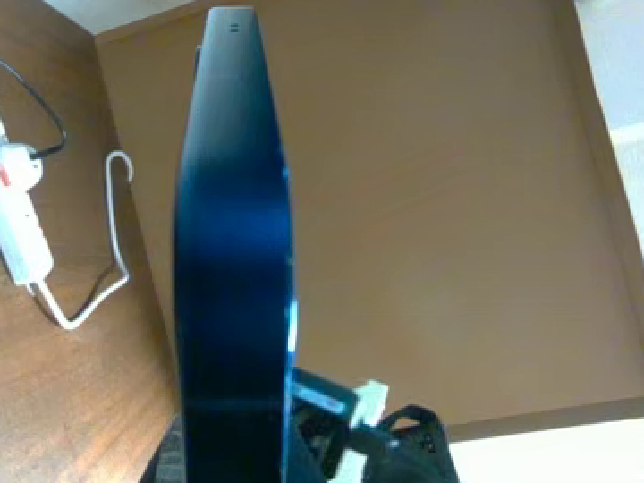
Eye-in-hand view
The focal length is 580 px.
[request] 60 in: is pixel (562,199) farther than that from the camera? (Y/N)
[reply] N
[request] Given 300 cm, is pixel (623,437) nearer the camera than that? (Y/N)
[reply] Y
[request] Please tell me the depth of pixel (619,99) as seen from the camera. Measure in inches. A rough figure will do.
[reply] 70 in
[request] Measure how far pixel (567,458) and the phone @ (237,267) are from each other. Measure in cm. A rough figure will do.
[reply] 184 cm
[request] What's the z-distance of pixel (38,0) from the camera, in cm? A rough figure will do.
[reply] 81 cm
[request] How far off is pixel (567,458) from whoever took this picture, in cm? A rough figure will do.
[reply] 167 cm
